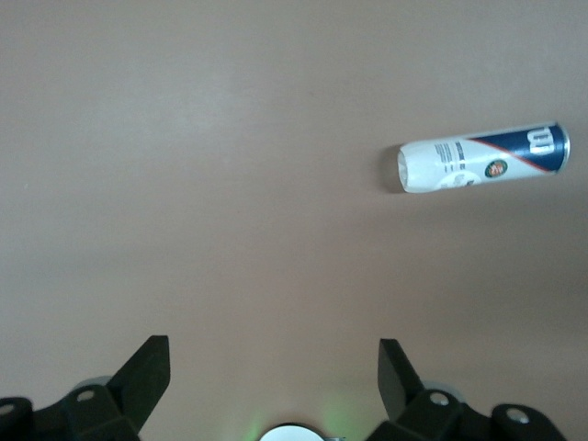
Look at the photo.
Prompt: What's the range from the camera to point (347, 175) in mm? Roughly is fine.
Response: roughly 568 mm

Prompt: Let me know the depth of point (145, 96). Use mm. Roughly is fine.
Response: roughly 553 mm

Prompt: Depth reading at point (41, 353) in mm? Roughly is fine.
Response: roughly 699 mm

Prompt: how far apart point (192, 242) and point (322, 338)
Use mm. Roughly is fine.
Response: roughly 291 mm

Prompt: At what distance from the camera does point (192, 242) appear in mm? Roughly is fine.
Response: roughly 614 mm

